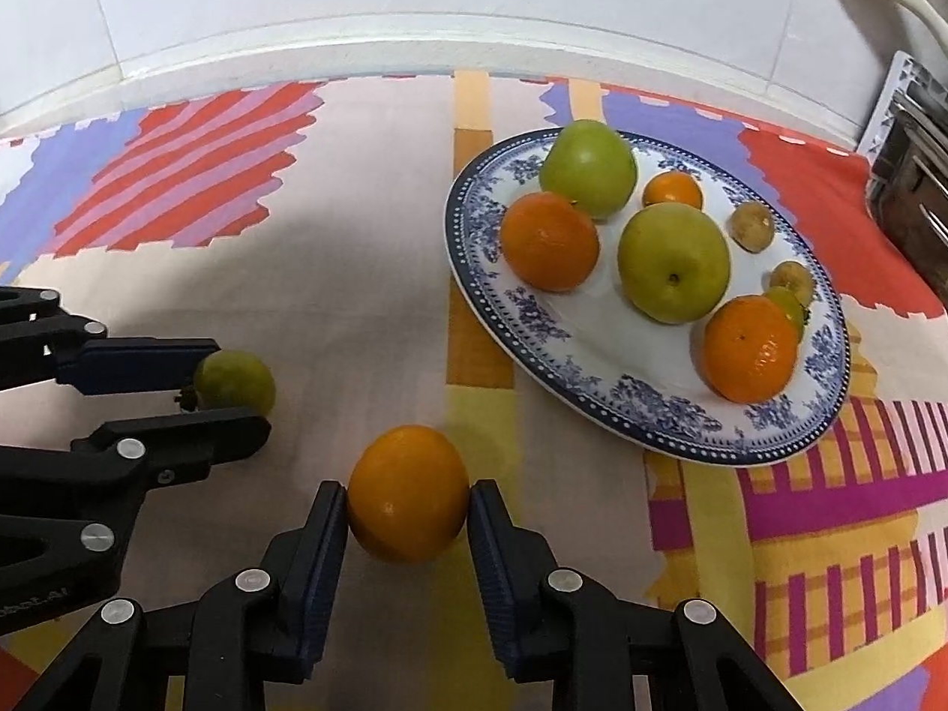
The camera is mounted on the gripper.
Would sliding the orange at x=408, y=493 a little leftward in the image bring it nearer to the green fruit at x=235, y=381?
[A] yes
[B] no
[A] yes

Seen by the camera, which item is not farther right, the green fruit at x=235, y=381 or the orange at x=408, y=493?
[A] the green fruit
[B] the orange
[A] the green fruit

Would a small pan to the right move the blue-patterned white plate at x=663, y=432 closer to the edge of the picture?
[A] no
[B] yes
[A] no

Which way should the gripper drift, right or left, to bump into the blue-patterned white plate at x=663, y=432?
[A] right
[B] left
[A] right

